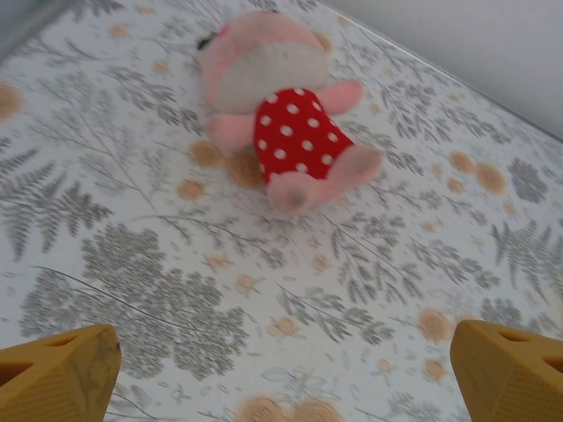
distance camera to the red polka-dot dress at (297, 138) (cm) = 27.7
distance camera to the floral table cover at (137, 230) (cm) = 27.6
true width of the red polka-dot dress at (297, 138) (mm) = 70
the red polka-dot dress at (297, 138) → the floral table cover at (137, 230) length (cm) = 14.8
